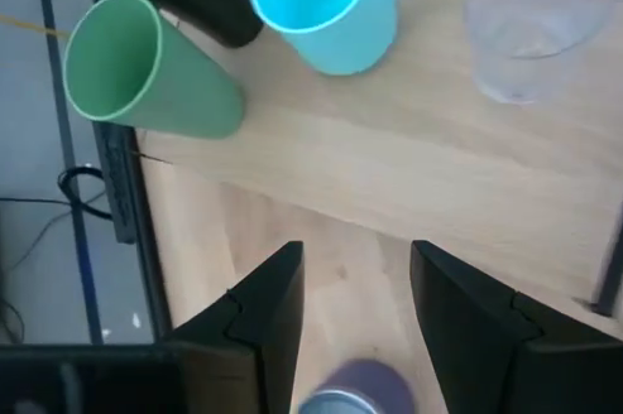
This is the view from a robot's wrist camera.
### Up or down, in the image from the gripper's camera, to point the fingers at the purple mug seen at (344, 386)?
To be aimed dead at the purple mug seen at (344, 386), I should move in my camera view down.

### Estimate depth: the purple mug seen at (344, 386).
In camera coordinates, the purple mug seen at (344, 386) has a depth of 0.371m.

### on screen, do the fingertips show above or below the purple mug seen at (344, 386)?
The fingertips appear above the purple mug seen at (344, 386) in the photo.

